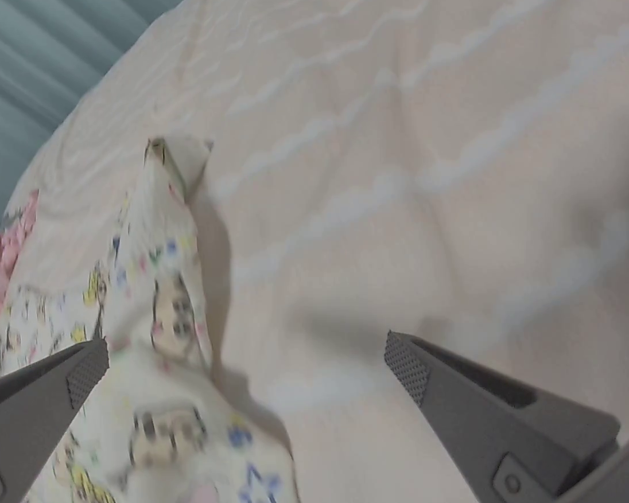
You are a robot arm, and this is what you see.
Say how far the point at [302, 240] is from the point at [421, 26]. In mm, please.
Roughly 191 mm.
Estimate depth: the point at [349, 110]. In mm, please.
About 189 mm.
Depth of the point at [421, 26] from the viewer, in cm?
Its depth is about 19.1 cm.
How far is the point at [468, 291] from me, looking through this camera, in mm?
The point at [468, 291] sits about 131 mm away.
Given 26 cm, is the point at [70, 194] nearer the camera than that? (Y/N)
N
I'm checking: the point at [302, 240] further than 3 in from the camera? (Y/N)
Y
